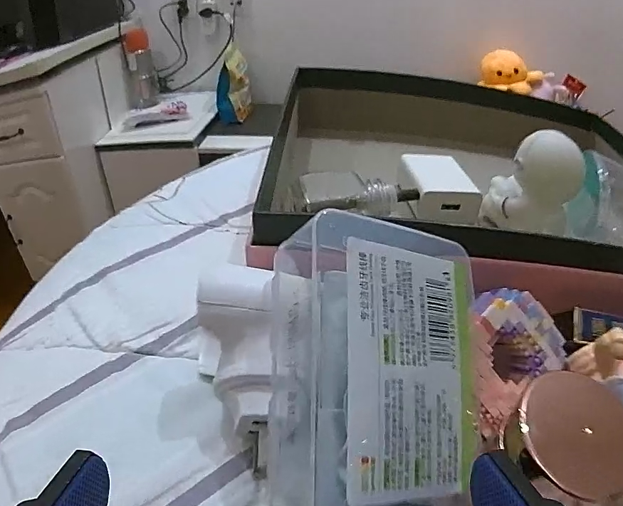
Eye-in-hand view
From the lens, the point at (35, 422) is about 14.2 centimetres away.
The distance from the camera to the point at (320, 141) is 34.7 centimetres.
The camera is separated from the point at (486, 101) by 34.6 centimetres.
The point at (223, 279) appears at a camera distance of 14.1 centimetres.
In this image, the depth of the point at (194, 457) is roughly 13.8 centimetres.
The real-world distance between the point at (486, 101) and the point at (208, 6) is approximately 115.1 centimetres.
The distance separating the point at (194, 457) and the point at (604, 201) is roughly 25.6 centimetres.
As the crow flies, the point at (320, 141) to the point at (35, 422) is 28.3 centimetres.
